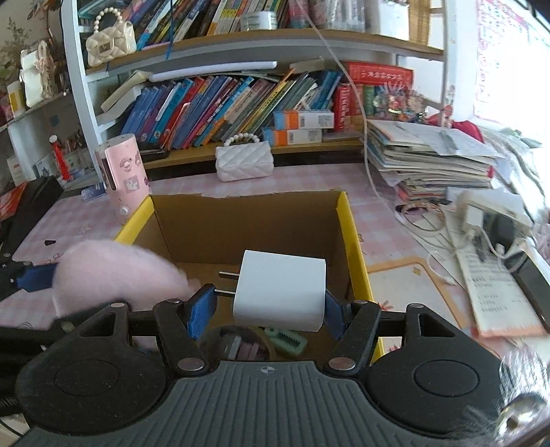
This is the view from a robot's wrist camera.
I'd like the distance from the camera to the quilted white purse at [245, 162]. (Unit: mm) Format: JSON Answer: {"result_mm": 526}
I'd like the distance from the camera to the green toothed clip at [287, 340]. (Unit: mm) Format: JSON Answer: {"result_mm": 249}
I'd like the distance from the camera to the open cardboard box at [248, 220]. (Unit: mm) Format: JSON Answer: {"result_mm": 298}
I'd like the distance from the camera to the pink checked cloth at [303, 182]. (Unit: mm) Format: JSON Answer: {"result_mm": 531}
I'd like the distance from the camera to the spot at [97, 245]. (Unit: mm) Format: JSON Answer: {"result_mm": 135}
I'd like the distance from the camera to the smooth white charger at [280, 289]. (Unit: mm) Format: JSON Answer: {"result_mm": 125}
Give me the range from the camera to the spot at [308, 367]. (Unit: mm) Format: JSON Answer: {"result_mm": 55}
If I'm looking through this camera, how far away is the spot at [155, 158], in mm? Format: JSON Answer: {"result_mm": 607}
